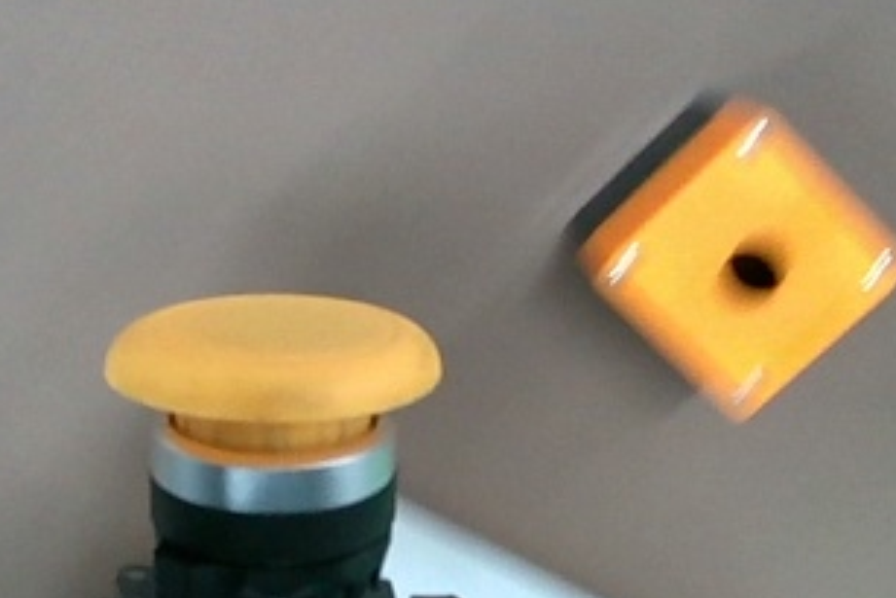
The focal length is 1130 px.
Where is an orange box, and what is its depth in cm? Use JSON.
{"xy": [728, 240], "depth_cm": 37.6}
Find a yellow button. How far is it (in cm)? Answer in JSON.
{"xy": [255, 371], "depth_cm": 12.8}
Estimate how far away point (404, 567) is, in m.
0.421
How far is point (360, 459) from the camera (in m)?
0.131
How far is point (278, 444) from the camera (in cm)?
13.1
